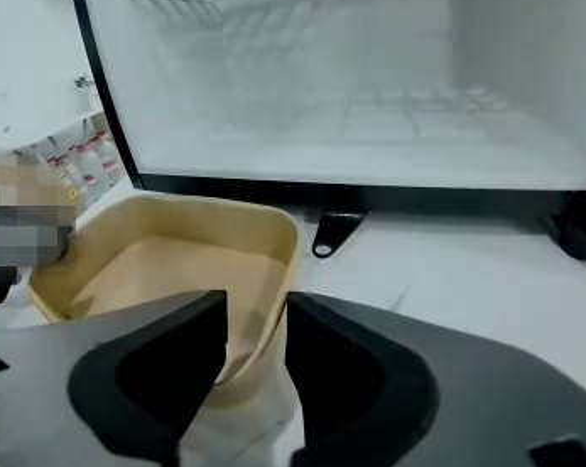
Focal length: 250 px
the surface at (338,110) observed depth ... 10 in
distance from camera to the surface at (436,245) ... 7 in
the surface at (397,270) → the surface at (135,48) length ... 11 in
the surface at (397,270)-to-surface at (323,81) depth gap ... 5 in
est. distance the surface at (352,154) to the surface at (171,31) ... 9 in
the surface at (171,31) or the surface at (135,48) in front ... The surface at (135,48)
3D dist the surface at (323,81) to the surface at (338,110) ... 3 in
